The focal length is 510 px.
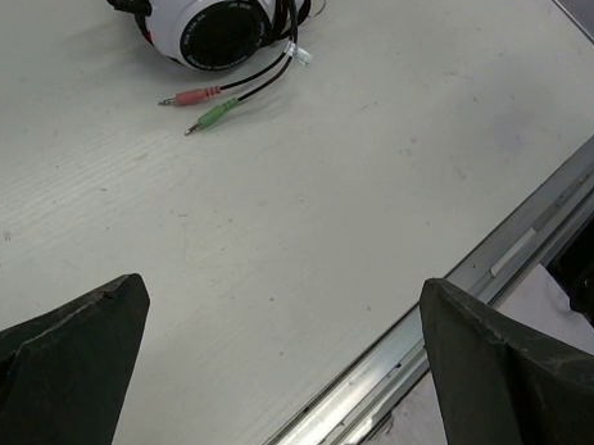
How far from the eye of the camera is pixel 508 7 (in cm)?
58.4

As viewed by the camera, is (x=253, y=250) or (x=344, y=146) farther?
(x=344, y=146)

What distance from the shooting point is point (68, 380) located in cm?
10.2

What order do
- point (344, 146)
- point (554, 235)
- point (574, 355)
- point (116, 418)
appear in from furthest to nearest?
1. point (554, 235)
2. point (344, 146)
3. point (116, 418)
4. point (574, 355)

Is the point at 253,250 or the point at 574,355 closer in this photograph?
the point at 574,355

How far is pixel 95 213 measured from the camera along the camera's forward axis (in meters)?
0.338

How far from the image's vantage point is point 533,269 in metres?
0.435

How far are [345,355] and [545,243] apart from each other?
23.1 cm

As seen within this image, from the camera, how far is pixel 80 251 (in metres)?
0.325

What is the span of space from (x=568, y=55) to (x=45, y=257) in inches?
23.08

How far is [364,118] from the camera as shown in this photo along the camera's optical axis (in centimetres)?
44.6

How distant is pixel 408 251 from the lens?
40.3 centimetres

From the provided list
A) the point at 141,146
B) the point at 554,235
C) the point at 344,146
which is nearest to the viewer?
the point at 141,146

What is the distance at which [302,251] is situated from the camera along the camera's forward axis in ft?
1.228

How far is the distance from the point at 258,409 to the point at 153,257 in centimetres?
12.2

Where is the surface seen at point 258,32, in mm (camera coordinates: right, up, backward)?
(-29, 141, -377)

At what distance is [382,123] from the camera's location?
451 millimetres

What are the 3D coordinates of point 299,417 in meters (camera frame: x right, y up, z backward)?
(0.002, -0.128, -0.327)

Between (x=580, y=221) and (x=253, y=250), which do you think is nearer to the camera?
(x=253, y=250)

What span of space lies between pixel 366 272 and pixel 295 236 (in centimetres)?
6.1

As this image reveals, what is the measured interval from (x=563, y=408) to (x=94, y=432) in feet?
0.322

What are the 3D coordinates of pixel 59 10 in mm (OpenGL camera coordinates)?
(-185, 165, -393)

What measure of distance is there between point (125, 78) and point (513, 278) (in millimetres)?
357
